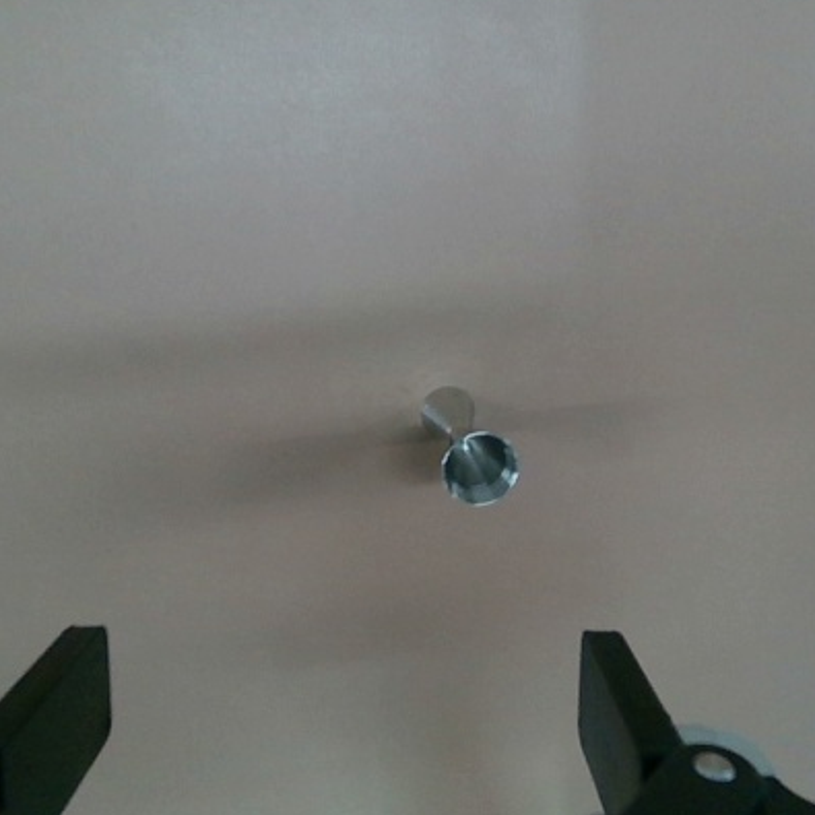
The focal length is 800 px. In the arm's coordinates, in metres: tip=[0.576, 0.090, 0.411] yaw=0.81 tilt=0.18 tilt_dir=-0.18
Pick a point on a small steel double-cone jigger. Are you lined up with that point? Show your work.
Small steel double-cone jigger: at (469, 452)
Where the gripper would land: (325, 294)
Gap right in the picture ~ 0.086 m
Gap up in the picture ~ -0.089 m
Picture right, in the arm's axes = (cos(yaw), sin(yaw)) = (cos(0.81), sin(0.81)) = (0.689, 0.724)
Picture up, in the arm's axes = (-sin(yaw), cos(yaw)) = (-0.724, 0.689)
Move = gap right * picture right + gap up * picture up = 0.086 * (0.689, 0.724) + (-0.089) * (-0.724, 0.689) = (0.124, 0.001) m
New position = tip + move = (0.576, 0.090) + (0.124, 0.001) = (0.700, 0.091) m
Length of the move = sqrt(0.124**2 + 0.001**2) = 0.124 m
Lined up (within 0.02 m)? 0.124 >= 0.02, so no
